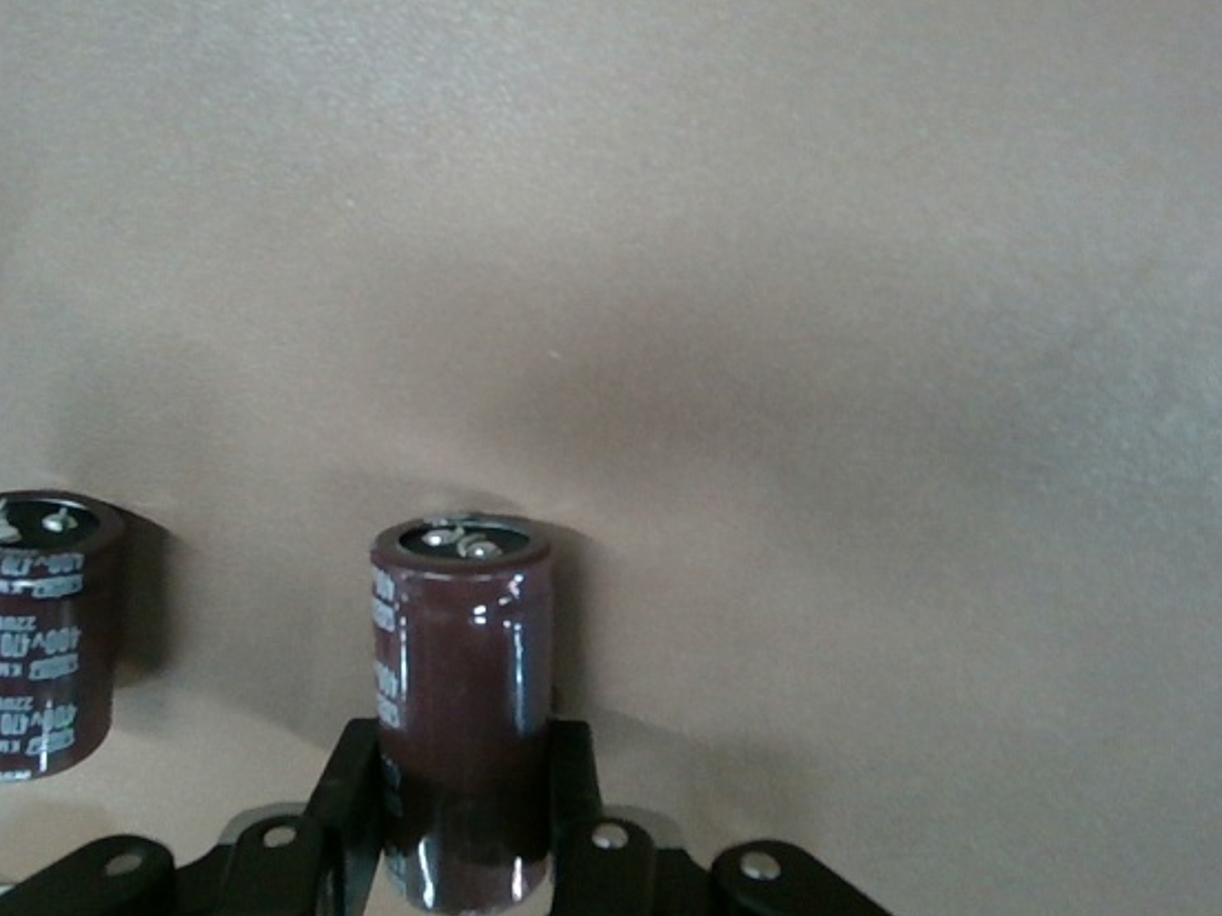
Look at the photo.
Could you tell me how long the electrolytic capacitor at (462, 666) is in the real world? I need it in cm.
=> End to end, the electrolytic capacitor at (462, 666) spans about 6.6 cm.
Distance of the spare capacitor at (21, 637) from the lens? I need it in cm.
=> The spare capacitor at (21, 637) appears at a camera distance of 14.5 cm.
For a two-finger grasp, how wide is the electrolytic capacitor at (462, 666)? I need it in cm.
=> To grasp the electrolytic capacitor at (462, 666), the gripper must open about 2.8 cm.
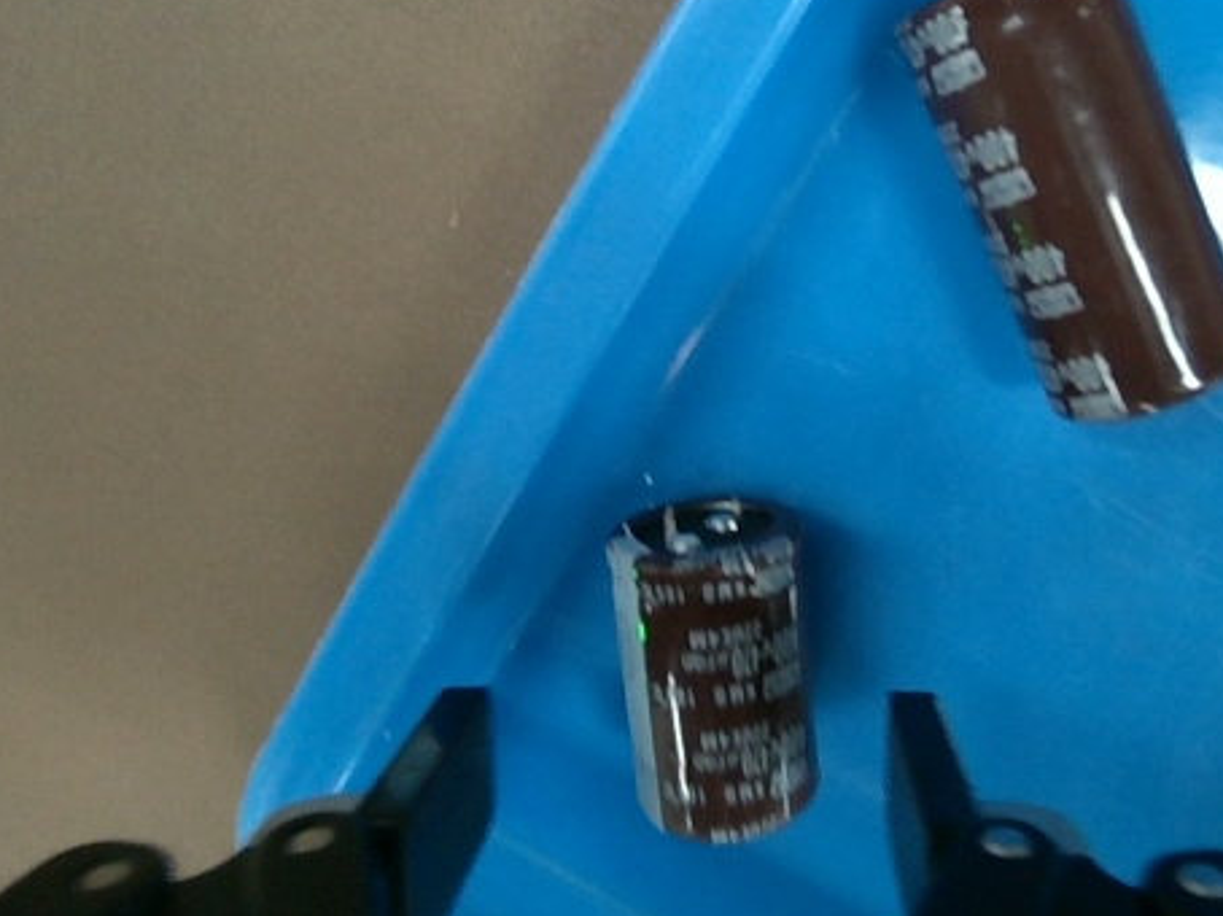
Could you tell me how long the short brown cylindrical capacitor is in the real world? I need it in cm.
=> End to end, the short brown cylindrical capacitor spans about 5.2 cm.
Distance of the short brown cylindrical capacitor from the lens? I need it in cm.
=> The short brown cylindrical capacitor appears at a camera distance of 15.2 cm.
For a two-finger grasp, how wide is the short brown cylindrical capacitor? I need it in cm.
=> To grasp the short brown cylindrical capacitor, the gripper must open about 2.7 cm.
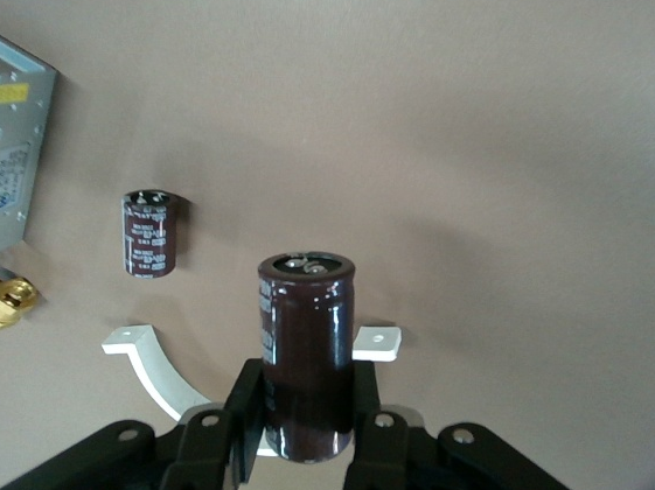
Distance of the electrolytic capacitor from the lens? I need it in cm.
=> The electrolytic capacitor appears at a camera distance of 13.4 cm.
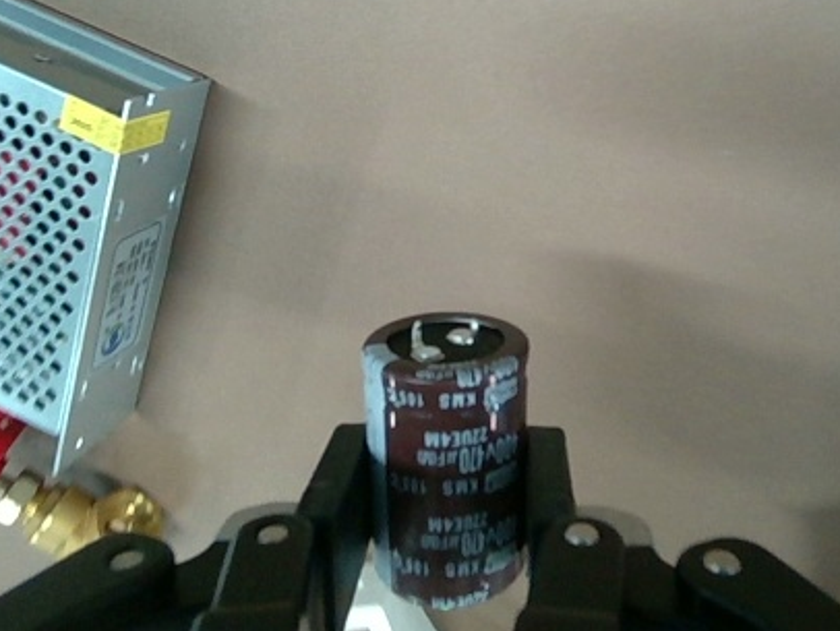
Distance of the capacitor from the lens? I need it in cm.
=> The capacitor appears at a camera distance of 13.7 cm.
